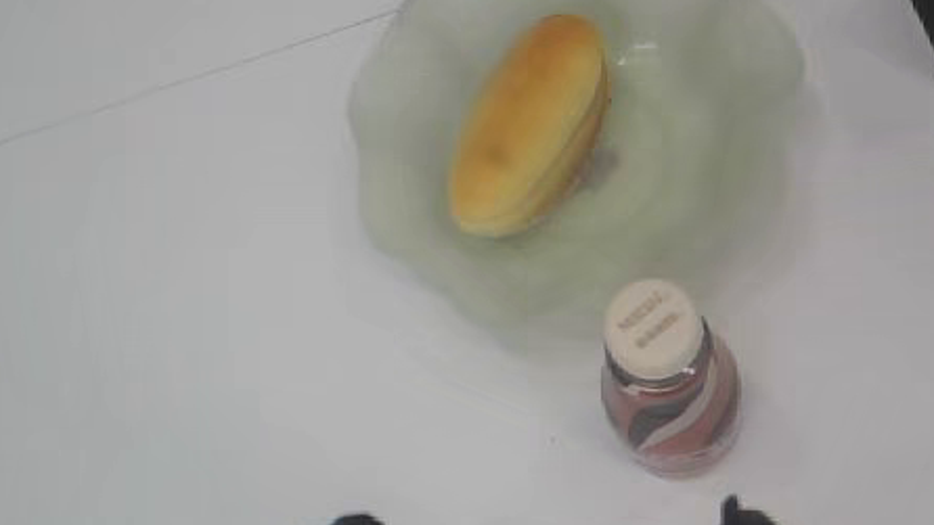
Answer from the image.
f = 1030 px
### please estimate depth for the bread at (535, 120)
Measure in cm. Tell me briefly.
The bread at (535, 120) appears at a camera distance of 48.0cm.

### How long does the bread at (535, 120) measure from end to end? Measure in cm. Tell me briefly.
The actual length of the bread at (535, 120) is close to 11.8cm.

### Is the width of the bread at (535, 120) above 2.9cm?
yes

